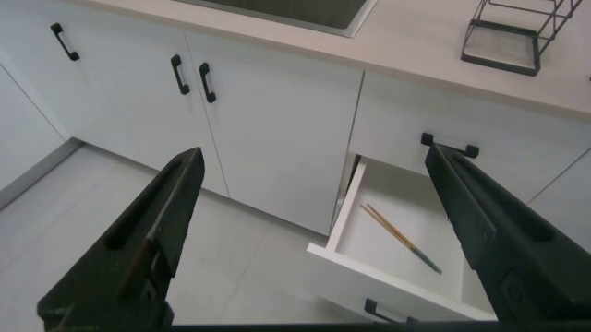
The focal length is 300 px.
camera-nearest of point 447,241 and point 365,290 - point 365,290
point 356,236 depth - 72.0 centimetres
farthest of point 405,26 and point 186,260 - point 186,260
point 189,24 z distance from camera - 56.5 centimetres
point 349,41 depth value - 52.6 centimetres
